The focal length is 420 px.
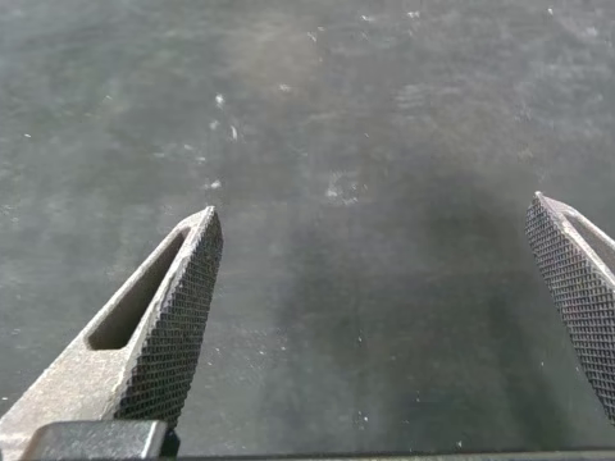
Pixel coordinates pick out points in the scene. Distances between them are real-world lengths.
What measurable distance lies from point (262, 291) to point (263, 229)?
0.110 feet

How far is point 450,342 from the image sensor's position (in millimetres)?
187

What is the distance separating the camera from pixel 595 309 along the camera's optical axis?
0.283 ft

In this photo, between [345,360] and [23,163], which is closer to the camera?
[345,360]

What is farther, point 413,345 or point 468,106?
point 468,106

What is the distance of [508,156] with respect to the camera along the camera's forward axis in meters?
0.23

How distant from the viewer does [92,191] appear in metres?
0.24

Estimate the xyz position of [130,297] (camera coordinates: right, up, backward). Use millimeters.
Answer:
(-37, -14, -90)

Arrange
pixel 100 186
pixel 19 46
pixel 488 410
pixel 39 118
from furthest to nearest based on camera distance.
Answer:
pixel 19 46, pixel 39 118, pixel 100 186, pixel 488 410

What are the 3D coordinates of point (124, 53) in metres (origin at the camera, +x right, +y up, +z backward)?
(-0.124, 0.121, -0.291)

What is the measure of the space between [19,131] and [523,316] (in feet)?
1.01

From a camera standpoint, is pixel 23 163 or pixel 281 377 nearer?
pixel 281 377

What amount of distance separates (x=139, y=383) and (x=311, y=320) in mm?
125

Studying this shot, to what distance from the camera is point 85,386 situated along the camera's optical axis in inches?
2.82

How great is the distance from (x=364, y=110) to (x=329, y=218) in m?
0.08

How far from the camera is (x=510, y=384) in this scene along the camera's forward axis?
0.584 feet

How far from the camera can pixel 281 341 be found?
0.629ft

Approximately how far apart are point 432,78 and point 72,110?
0.23m

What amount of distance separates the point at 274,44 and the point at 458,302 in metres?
0.21

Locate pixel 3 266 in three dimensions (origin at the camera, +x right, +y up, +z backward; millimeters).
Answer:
(-157, -19, -225)

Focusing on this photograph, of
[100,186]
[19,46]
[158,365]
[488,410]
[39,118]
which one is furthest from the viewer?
[19,46]

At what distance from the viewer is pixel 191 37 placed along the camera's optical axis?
0.29 metres

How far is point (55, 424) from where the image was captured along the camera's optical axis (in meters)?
0.06
